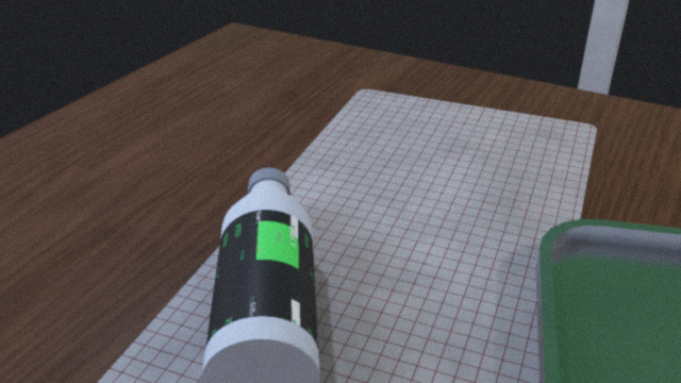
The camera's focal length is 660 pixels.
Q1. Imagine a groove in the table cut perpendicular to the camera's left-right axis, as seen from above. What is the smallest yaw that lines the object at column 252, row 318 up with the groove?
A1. Around 3 degrees.

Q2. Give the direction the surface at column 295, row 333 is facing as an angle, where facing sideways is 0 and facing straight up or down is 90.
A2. Around 51 degrees.

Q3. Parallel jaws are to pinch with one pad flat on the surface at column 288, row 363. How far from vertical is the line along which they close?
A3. Around 90 degrees.

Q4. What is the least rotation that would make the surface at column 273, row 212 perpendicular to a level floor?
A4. Around 77 degrees.

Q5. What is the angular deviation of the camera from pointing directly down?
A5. Around 56 degrees.

